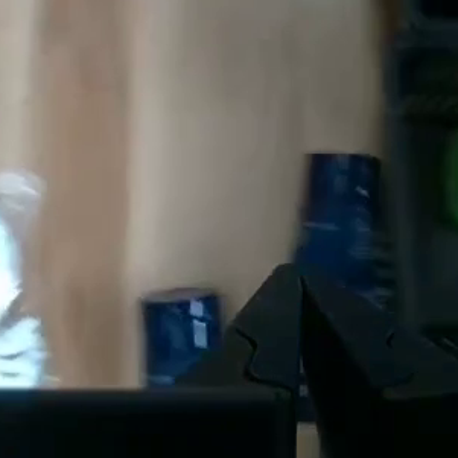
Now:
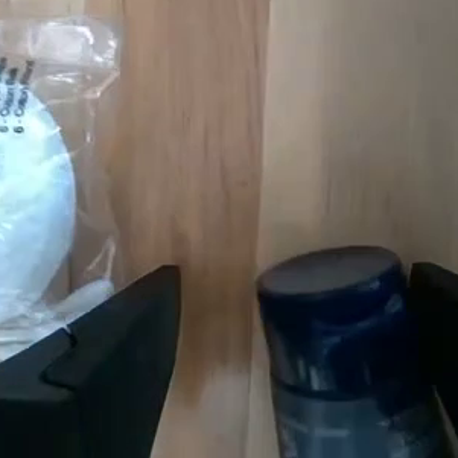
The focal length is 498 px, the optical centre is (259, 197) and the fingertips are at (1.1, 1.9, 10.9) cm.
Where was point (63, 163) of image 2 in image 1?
[10, 249]
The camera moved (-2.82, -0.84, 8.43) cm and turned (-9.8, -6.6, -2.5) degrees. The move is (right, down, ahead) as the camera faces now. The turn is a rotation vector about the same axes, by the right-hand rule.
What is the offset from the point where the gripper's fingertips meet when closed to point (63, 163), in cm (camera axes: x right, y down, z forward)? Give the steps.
Match in image 1: (10, 249)
Lens distortion: small, but there's too little parallax to triangulate reliably
Depth ≈ 9.5 cm
Right of the camera = (x - centre x) * depth / focal length = (63 - 259) * 9.5 / 498 = -3.7 cm
Down from the camera = (y - centre y) * depth / focal length = (163 - 197) * 9.5 / 498 = -0.6 cm
From the fingertips = (right, down, depth) - fingertips = (-3.7, -0.6, 9.5) - (1.1, 1.9, 10.9) = (-4.8, -2.5, -1.4) cm
If I closed now, would that point be between the fingertips? no
